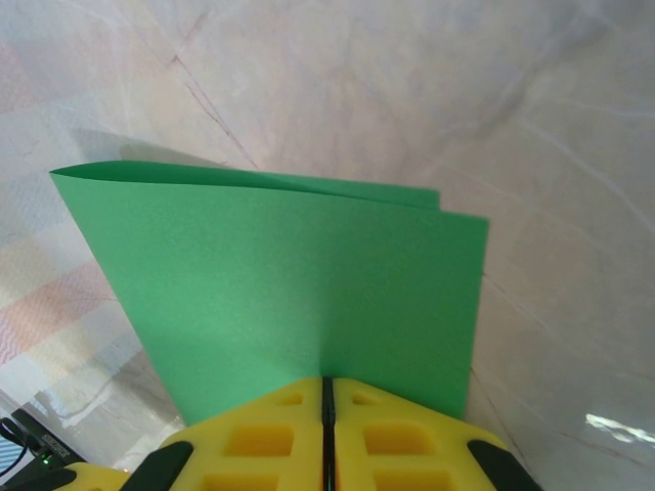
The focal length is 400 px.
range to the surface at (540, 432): 2.6 inches
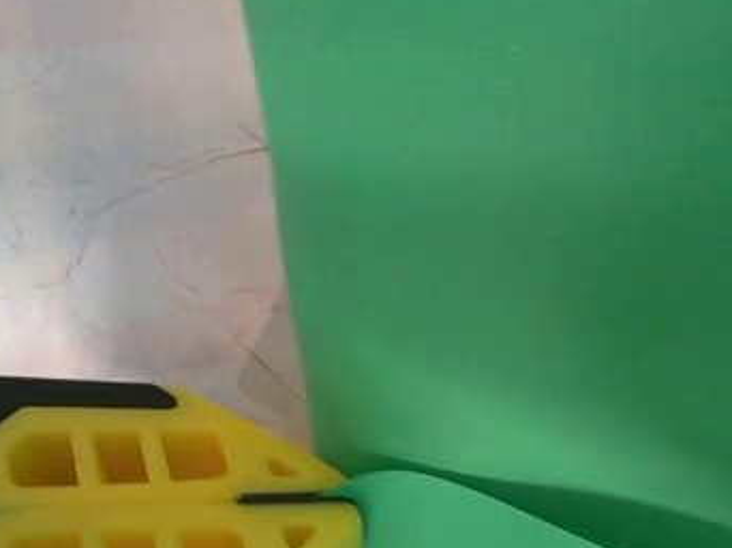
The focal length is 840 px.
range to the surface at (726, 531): 4.0 inches
